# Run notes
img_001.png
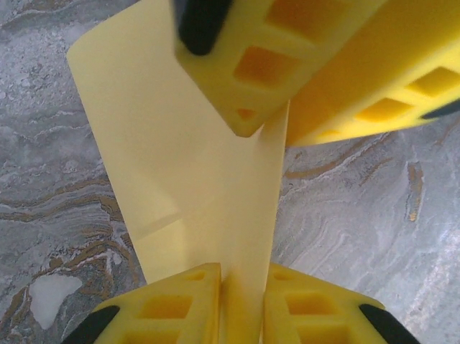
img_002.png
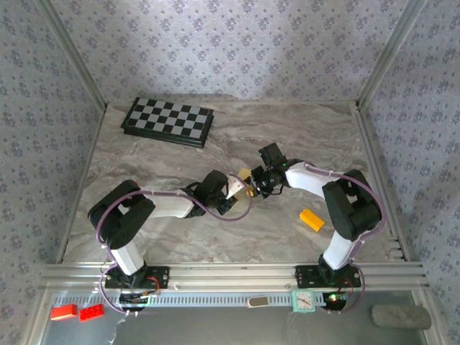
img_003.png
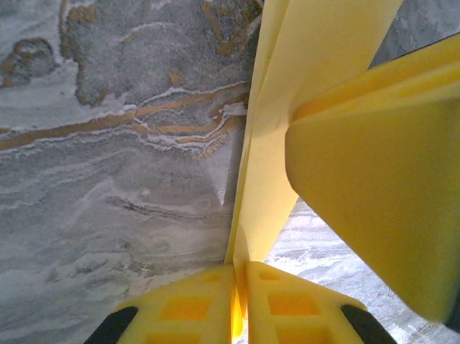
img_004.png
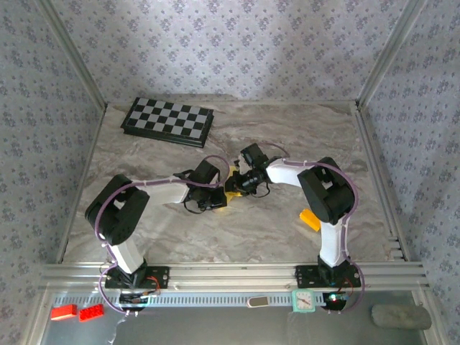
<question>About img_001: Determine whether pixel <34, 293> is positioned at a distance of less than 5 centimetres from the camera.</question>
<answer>No.</answer>
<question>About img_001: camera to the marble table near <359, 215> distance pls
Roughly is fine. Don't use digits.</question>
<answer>Eleven centimetres.</answer>
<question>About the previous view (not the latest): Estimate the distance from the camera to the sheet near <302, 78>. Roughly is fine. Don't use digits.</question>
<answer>Eight centimetres.</answer>
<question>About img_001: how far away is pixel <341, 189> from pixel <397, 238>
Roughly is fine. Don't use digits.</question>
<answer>Three centimetres.</answer>
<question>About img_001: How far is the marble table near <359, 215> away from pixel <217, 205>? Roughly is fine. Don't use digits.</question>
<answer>Five centimetres.</answer>
